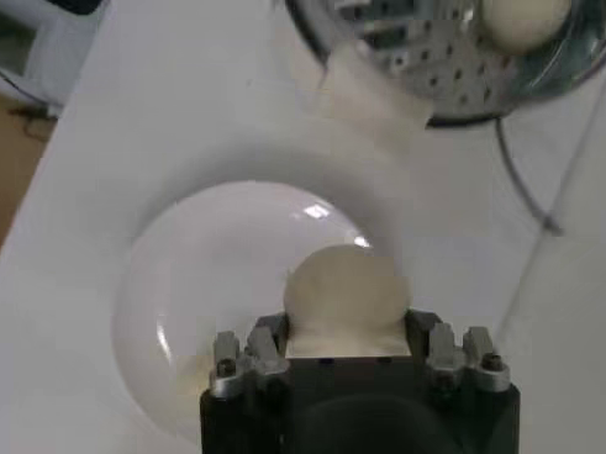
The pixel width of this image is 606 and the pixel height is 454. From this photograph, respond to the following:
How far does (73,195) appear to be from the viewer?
459 millimetres

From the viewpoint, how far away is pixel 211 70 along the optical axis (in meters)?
0.469

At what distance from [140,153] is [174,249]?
0.113 meters

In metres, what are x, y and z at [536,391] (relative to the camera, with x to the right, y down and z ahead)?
(0.321, 0.227, 0.527)

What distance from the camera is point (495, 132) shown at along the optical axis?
0.518m

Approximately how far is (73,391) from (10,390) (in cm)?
6.1

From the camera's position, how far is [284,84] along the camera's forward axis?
48.0 cm

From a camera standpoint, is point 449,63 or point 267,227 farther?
point 267,227

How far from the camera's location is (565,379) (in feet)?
1.734

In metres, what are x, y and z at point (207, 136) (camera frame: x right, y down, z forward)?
(-0.107, -0.103, 0.473)

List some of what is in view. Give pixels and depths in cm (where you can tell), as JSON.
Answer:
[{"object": "baozi", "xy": [346, 293]}, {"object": "plate", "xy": [188, 296], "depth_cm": 47.9}]

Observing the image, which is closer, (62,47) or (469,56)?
(469,56)

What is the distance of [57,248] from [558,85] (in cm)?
50.9

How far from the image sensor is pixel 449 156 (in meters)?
0.512

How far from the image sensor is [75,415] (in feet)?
1.557

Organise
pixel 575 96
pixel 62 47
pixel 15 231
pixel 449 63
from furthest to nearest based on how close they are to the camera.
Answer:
pixel 62 47, pixel 575 96, pixel 15 231, pixel 449 63

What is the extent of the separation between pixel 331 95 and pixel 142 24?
11.03 inches

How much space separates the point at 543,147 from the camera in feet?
1.724
